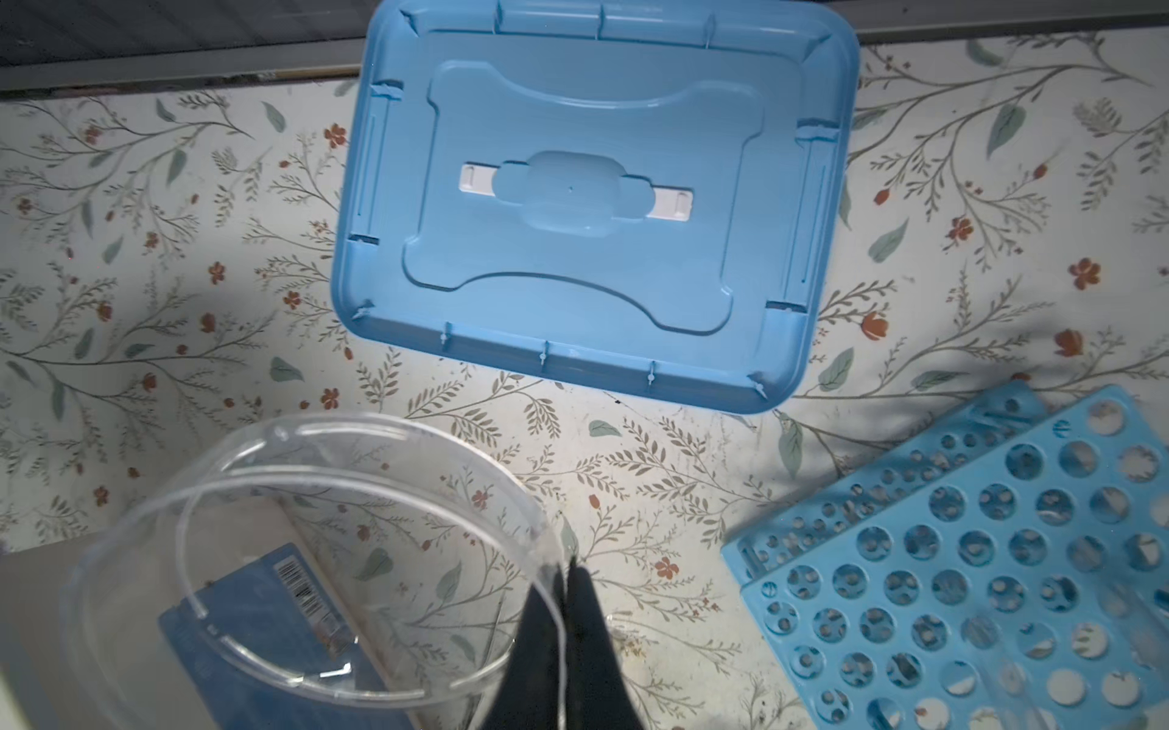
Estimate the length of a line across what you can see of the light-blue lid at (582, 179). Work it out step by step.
Actual span ≈ 33.8 cm
Endpoints: (352, 145), (834, 217)
Span in the image = √((834 - 352)² + (217 - 145)²) = 487 px
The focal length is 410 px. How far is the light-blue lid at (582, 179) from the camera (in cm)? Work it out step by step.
Distance = focal length × actual span / span in the image = 410 × 33.8 / 487 = 28.5 cm
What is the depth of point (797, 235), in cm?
26.2
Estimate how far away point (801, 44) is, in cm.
26.4
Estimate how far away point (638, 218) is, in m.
0.28
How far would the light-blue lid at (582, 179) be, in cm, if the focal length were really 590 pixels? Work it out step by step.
Distance = focal length × actual span / span in the image = 590 × 33.8 / 487 = 40.9 cm
